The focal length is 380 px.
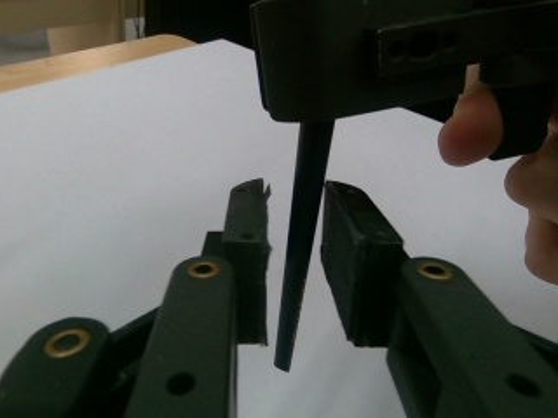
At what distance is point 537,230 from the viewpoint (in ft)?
0.46

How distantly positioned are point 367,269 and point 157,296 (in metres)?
0.14

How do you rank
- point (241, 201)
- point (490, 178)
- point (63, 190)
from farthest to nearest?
point (490, 178)
point (63, 190)
point (241, 201)

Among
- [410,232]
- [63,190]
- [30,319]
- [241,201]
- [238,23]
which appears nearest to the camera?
[241,201]

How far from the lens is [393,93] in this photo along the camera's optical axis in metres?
0.07

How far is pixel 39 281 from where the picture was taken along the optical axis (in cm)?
18.5

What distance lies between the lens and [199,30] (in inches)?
49.58

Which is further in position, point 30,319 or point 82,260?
point 82,260

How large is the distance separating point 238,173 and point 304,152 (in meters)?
0.22

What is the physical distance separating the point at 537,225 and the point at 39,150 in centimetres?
30.0

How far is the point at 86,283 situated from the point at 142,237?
4.2 cm

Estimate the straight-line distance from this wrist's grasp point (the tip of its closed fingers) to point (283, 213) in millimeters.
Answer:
156

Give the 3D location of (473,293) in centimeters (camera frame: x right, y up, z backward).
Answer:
(3.4, -1.5, -6.8)

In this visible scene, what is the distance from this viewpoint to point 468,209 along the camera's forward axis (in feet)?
1.04

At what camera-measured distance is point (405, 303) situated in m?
0.07

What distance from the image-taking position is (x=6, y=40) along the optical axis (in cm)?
200.0

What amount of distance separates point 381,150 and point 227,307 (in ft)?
1.09

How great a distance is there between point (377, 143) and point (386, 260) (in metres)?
0.32

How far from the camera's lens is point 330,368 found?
0.18 metres

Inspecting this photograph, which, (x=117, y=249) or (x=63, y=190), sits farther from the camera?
(x=63, y=190)

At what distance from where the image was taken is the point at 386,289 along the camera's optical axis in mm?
81

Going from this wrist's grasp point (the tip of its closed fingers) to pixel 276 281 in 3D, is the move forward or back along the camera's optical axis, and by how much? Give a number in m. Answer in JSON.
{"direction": "forward", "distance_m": 0.107}

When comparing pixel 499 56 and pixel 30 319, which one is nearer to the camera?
pixel 499 56

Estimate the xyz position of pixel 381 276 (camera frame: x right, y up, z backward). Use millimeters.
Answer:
(21, -14, -80)

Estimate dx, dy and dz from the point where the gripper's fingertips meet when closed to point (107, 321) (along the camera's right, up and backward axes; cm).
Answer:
(-8.6, -5.2, -6.5)

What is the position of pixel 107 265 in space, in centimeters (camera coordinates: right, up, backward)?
(-9.4, -3.1, -20.2)

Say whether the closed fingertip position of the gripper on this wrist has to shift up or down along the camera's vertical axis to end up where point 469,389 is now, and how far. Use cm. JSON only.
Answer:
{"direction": "down", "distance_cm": 2.1}
